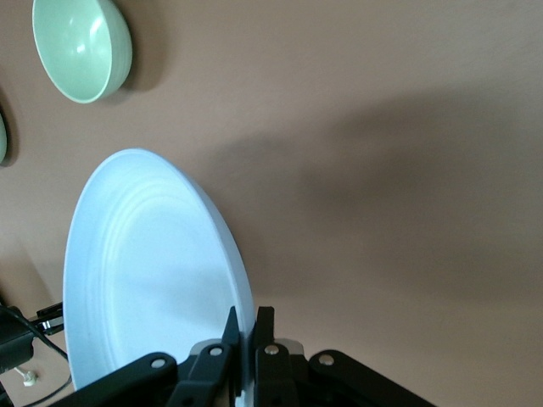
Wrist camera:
camera depth of the blue plate located at 145,271: 23 cm.
depth to point 120,295: 24 cm.
camera-to-point 437,48 distance: 26 cm.
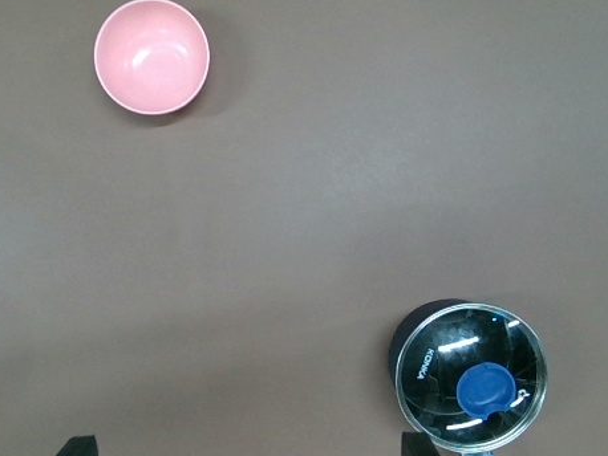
camera depth of point 171,85: 65 cm.
depth to point 525,383: 59 cm.
camera-to-point 39,176 distance: 66 cm.
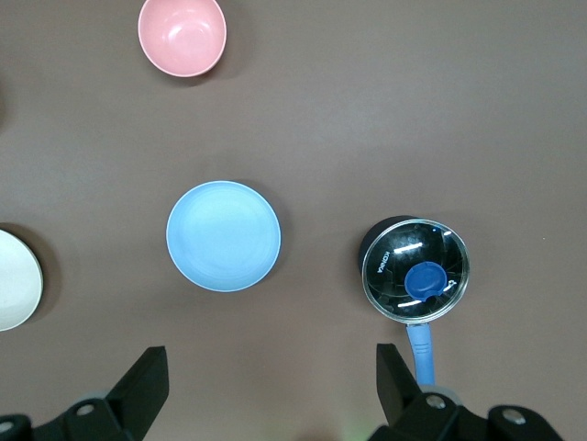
camera depth of the blue plate located at 224,235: 64 cm.
depth to point 463,154: 61 cm.
camera-to-point 453,378 distance: 68 cm.
